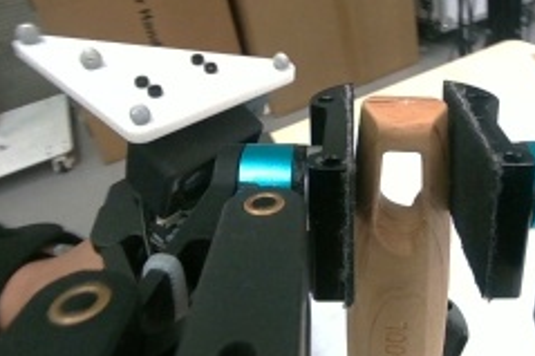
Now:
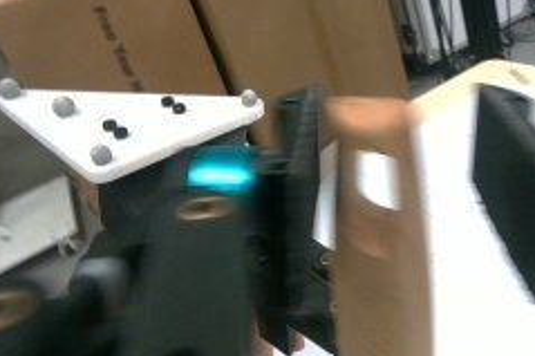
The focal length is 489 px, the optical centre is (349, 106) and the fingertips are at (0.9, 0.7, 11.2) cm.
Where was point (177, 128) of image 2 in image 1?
[211, 90]
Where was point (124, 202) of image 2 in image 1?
[156, 161]
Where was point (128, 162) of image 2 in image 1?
[166, 124]
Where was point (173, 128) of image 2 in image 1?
[207, 89]
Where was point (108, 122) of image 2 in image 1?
[141, 78]
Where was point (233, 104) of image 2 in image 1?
[266, 67]
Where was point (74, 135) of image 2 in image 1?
[105, 89]
